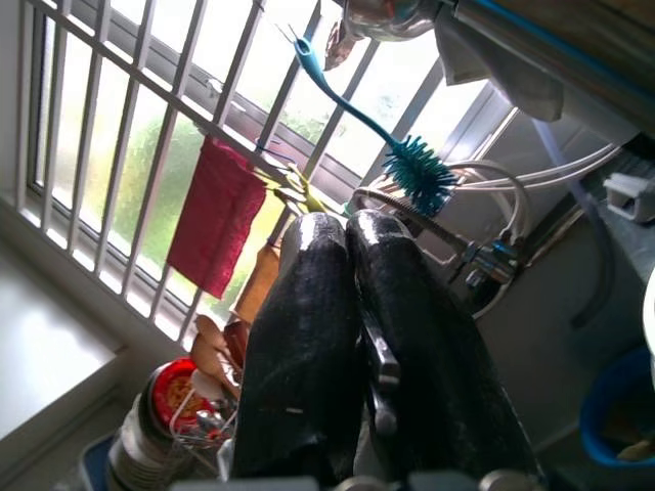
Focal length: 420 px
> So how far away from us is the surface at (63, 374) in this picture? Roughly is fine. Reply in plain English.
Along the camera's viewing axis, the surface at (63, 374) is 978 millimeters out.
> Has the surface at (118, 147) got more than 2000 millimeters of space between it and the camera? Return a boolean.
false
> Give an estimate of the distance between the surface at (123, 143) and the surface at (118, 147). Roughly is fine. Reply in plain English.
The surface at (118, 147) lies at a distance from the surface at (123, 143) of about 17 millimeters.
